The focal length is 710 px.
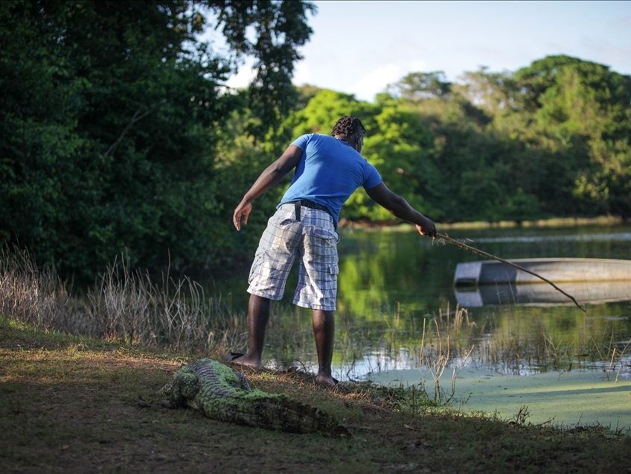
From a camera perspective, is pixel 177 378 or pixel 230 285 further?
pixel 230 285

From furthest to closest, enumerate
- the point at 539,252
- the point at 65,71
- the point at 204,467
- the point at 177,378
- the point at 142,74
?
the point at 539,252 > the point at 142,74 > the point at 65,71 > the point at 177,378 > the point at 204,467

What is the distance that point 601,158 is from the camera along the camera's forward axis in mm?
58447

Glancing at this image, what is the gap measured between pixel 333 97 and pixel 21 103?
42.4 metres

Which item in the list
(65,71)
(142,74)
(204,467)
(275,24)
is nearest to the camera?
(204,467)

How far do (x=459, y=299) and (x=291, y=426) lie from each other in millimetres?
11752

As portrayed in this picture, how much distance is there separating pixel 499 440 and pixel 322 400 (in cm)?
129

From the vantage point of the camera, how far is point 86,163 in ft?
51.7

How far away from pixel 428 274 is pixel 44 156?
12069 millimetres

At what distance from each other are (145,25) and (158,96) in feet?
9.19

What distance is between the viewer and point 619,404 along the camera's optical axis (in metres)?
6.07

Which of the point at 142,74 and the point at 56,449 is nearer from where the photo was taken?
the point at 56,449

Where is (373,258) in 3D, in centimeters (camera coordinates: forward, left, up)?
(2800, -226, -83)

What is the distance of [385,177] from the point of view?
5175 centimetres

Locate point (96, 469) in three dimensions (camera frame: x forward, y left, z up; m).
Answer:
(3.43, 1.06, -1.12)

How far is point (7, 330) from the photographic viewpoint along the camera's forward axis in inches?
244

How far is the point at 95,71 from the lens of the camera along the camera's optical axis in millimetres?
15799

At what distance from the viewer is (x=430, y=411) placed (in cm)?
567

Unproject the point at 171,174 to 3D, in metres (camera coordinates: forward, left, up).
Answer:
(18.49, 3.74, 1.63)

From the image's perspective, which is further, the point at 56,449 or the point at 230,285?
the point at 230,285

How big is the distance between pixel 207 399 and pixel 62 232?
11.5 m

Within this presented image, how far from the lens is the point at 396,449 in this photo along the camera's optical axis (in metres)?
4.08

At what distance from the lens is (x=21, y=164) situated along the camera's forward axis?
1248 centimetres
